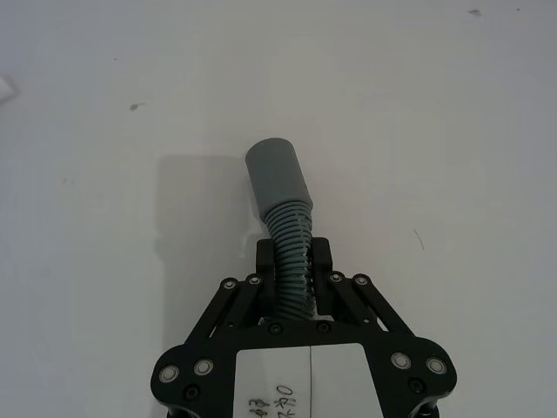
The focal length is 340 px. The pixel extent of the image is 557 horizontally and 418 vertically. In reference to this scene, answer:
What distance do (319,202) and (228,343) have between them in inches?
3.82

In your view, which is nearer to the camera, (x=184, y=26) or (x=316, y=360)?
(x=316, y=360)

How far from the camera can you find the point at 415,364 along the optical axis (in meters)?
0.10

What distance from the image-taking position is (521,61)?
23.8 centimetres

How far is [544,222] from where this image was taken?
0.19 metres

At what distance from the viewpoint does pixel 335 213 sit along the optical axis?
0.608 feet

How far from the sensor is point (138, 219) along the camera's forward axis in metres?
0.18

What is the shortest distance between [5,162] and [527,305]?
28.6cm

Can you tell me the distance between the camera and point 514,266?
0.590 feet

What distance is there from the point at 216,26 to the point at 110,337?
202 mm

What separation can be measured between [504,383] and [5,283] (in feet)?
0.78

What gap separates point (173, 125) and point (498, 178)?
194 millimetres

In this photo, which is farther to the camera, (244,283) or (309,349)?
(244,283)

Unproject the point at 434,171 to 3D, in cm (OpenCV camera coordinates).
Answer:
(9.0, -2.2, 19.9)

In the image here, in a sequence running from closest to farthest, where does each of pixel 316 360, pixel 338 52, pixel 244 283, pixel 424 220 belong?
pixel 316 360, pixel 244 283, pixel 424 220, pixel 338 52

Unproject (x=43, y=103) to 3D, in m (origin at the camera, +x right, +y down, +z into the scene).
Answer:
(-0.140, -0.062, 0.200)

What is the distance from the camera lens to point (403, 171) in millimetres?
198

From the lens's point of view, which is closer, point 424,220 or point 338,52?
point 424,220

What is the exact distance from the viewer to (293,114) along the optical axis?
0.21 meters

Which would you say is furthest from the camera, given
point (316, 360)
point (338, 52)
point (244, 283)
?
point (338, 52)

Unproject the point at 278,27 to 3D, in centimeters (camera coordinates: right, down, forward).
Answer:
(-0.1, -12.6, 23.6)

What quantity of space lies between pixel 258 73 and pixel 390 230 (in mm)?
128

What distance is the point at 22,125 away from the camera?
0.635 ft
